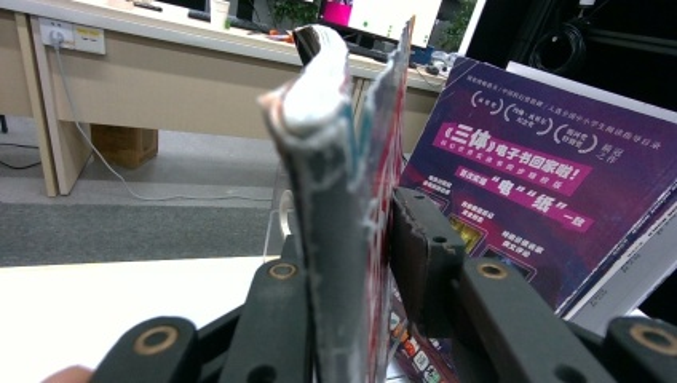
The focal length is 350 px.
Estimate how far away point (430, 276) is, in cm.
7.6
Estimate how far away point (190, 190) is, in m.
1.666
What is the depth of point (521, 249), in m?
0.256
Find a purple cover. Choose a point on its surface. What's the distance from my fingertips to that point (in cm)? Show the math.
Where the fingertips would meet: at (367, 214), depth ≈ 11.4 cm
Purple cover: at (543, 165), depth ≈ 25.6 cm
Ahead = object depth - fingertip depth = 25.6 - 11.4 = 14.2 cm
Right of the fingertips ≈ 14.4 cm
Down from the fingertips ≈ -2.7 cm
Distance = sqrt(ahead^2 + right^2 + down^2) = sqrt(14.2^2 + 14.4^2 + (-2.7)^2) = 20.4 cm
